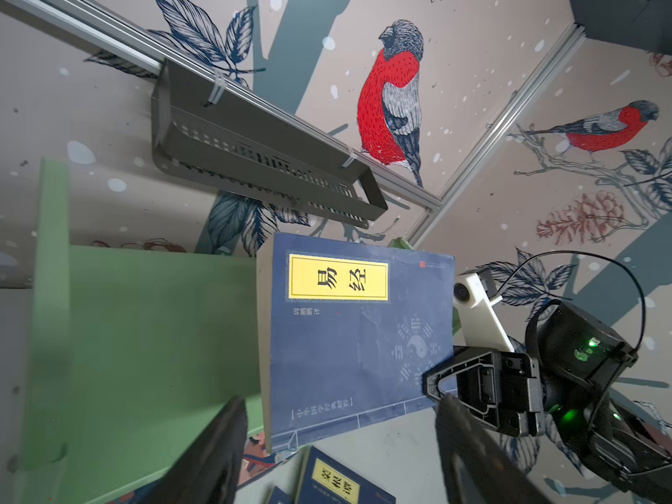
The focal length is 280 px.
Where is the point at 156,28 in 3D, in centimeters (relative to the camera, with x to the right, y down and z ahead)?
(-23.4, -27.2, 36.8)

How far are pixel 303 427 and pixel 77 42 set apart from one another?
0.472m

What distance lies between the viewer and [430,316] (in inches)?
10.32

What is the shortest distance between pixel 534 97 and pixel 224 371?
37.70 inches

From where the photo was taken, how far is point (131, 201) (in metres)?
0.488

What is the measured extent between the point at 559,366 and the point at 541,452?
582 millimetres

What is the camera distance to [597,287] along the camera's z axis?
2.056 ft

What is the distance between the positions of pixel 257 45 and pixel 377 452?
756mm

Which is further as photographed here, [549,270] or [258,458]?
[549,270]

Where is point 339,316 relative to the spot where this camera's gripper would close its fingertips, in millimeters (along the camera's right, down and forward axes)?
(2, -4, 116)

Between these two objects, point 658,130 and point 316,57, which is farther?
point 658,130

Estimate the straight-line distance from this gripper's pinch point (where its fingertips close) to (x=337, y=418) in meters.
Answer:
0.119

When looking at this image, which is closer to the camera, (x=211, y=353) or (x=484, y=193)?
(x=211, y=353)

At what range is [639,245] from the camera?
1.915 ft

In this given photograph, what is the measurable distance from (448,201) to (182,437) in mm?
885

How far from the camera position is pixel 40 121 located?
0.369m

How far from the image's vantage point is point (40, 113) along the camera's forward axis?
0.364 metres

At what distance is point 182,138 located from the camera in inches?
11.93

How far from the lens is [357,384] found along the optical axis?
0.212 metres

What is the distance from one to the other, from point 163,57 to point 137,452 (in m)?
0.385

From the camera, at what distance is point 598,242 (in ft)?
2.071

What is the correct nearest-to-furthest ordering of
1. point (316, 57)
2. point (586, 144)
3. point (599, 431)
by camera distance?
point (599, 431)
point (316, 57)
point (586, 144)

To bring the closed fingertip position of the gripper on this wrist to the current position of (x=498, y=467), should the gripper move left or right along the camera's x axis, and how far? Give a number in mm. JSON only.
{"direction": "right", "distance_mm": 37}

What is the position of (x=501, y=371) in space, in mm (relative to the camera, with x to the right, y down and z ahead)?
(162, 108, 275)

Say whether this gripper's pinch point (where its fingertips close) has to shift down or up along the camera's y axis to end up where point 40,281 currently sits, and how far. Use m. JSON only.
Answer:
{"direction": "up", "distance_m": 0.035}

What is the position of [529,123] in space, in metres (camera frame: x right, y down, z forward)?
(0.536, -0.332, 0.764)

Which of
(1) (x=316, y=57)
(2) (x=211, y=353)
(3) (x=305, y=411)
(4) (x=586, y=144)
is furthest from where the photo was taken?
(4) (x=586, y=144)
